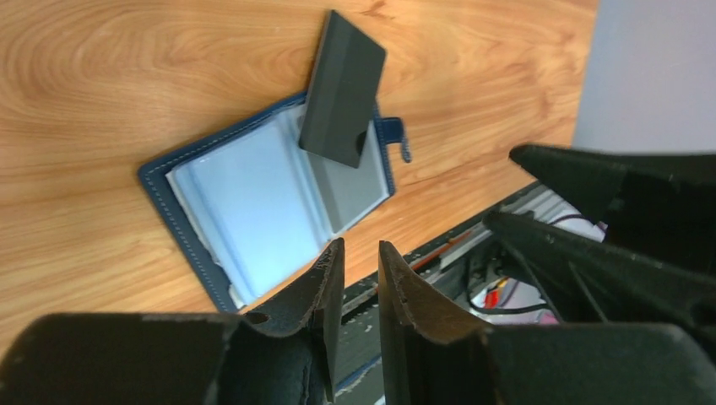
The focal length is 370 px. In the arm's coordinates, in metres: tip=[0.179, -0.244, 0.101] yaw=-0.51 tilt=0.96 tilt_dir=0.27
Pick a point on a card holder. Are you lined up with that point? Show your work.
Card holder: at (296, 198)
Spot straight below the gripper: (256, 207)
Error right in the picture: about 0.027 m
Error up in the picture: about 0.000 m
Picture right, in the arm's axes = (cos(yaw), sin(yaw)) = (cos(-0.51), sin(-0.51)) = (0.873, -0.488)
Picture up, in the arm's axes = (-sin(yaw), cos(yaw)) = (0.488, 0.873)
Move = error right * picture right + error up * picture up = 0.027 * (0.873, -0.488) + 0.000 * (0.488, 0.873) = (0.024, -0.013) m
Target = tip + move = (0.179, -0.244) + (0.024, -0.013) = (0.203, -0.257) m
Length of the move = sqrt(0.024^2 + (-0.013)^2) = 0.027 m
Lined up (within 0.02 m)? 0.027 >= 0.02, so no
